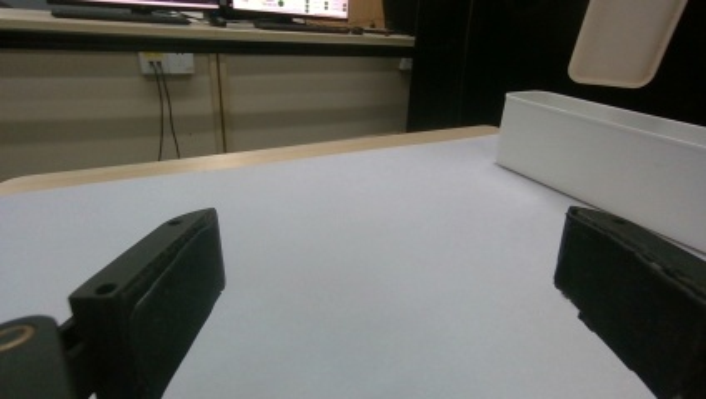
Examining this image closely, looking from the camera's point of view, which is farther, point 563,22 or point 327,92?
point 327,92

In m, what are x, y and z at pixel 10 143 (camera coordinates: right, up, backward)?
(-1.080, 0.177, -1.133)

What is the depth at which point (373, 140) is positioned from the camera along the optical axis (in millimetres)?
599

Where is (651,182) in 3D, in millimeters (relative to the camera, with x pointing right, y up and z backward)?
(290, 17, -348)

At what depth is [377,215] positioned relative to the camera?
1.153 feet

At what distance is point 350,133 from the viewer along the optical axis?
1.850 metres

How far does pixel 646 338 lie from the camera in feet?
0.221

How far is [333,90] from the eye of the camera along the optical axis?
1.690 metres

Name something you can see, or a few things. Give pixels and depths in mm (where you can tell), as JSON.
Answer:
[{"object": "lid", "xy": [625, 40]}, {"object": "bin", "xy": [608, 162], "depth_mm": 375}]

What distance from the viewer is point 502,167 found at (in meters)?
0.493

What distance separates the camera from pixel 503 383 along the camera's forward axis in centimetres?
20.0

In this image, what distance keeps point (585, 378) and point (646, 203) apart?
9.42 inches

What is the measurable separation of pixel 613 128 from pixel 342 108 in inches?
58.33

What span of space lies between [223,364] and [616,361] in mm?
233

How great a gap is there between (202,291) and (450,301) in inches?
8.23

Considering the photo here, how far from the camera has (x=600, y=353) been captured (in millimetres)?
223

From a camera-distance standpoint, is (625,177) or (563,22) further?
(563,22)

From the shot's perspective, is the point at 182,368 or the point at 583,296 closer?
the point at 583,296
